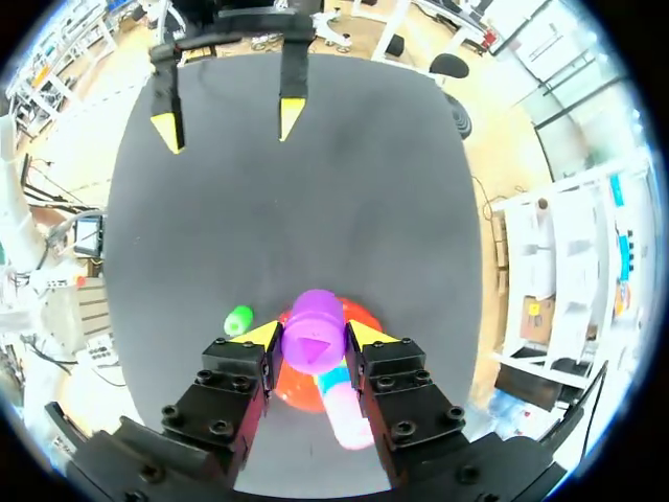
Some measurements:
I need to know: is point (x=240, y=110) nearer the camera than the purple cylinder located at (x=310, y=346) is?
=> no
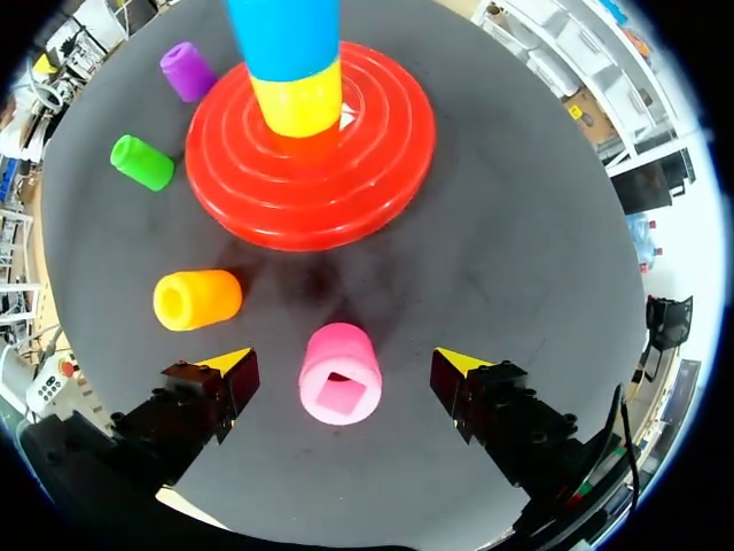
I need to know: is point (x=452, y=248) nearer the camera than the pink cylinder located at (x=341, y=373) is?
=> no
